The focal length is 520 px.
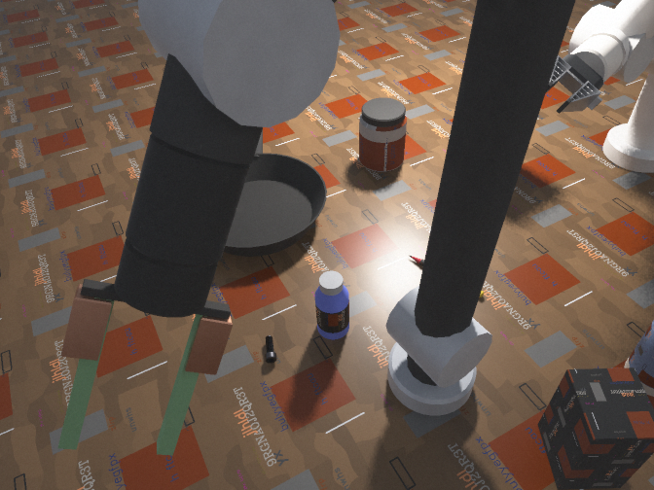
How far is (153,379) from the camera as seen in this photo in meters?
0.682

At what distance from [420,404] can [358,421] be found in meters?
0.078

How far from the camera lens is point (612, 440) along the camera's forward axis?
48.1 centimetres

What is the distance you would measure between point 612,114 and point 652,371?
0.658 m

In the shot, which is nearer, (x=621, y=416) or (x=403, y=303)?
(x=621, y=416)

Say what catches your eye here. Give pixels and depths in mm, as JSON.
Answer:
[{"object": "box", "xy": [599, 428], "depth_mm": 487}, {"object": "bottle", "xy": [332, 306], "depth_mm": 665}, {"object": "bolt", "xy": [270, 350], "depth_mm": 692}]

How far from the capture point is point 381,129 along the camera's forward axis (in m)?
0.902

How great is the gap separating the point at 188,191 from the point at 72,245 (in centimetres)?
66.6

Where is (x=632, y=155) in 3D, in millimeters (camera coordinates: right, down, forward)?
(539, -159, 925)

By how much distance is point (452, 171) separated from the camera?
1.414 feet

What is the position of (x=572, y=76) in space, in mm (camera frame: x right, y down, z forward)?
(325, -223, 692)

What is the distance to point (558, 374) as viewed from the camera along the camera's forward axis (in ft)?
2.178

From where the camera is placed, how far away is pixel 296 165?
3.069 ft

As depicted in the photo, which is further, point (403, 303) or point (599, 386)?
point (403, 303)

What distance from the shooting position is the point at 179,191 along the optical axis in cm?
29.3

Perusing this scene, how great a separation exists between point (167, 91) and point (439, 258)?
29.6 cm

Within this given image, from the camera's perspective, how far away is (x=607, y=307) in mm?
734
